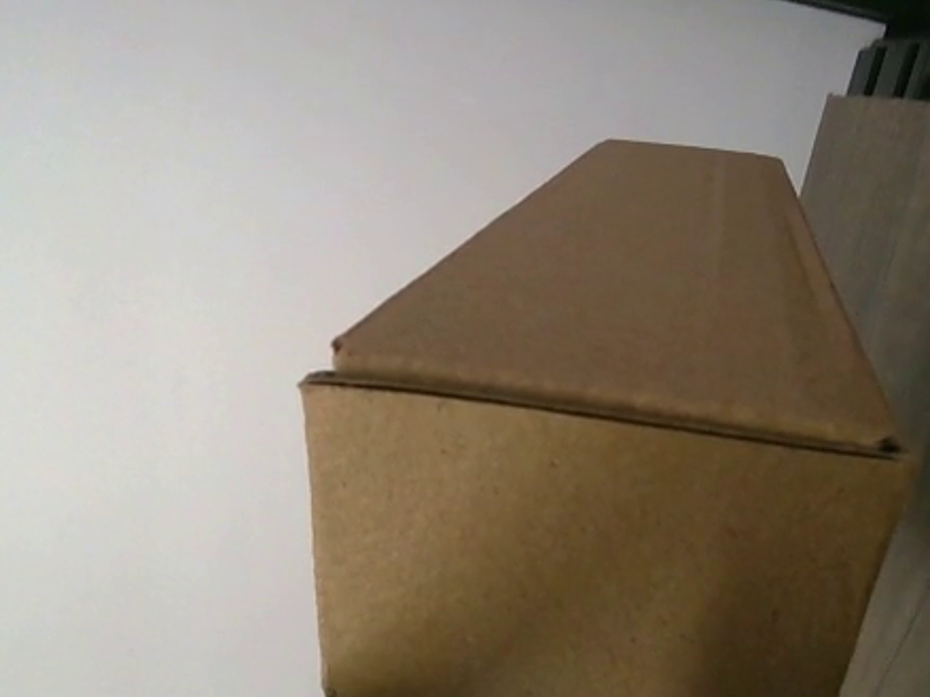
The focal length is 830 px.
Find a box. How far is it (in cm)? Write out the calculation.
Pixel: (609, 467)
Opposite edges: (316, 577), (886, 538)
Size in the image = √((886 − 316)² + (577 − 538)²) = 571 px
Actual size ≈ 5.0 cm
Distance from the camera = focal length × actual size / size in the image = 830 × 5.0 / 571 = 7.3 cm
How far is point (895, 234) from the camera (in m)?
0.240
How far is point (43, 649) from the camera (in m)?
0.445
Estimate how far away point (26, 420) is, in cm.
39.1
